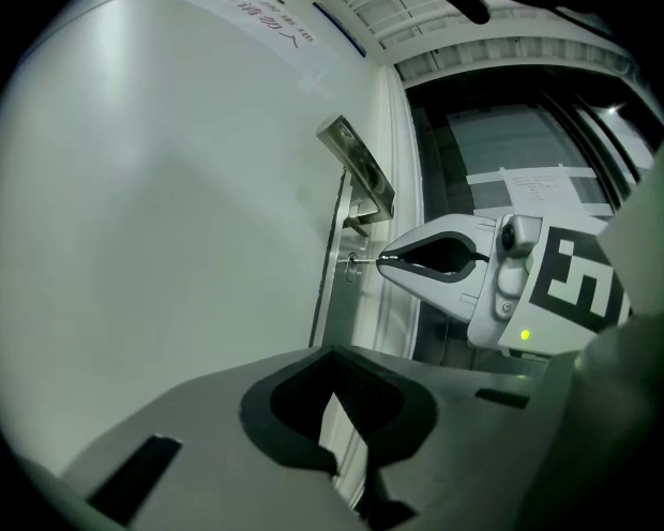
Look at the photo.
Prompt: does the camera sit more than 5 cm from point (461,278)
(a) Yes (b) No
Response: a

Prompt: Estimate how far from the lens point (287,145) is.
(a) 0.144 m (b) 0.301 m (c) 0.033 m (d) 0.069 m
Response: a

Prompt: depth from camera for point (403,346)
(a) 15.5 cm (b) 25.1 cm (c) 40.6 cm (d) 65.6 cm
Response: b

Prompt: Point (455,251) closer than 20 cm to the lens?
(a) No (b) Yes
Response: b

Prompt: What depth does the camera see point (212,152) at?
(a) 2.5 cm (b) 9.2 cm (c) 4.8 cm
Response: b

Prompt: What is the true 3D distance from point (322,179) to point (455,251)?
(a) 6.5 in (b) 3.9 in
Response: a

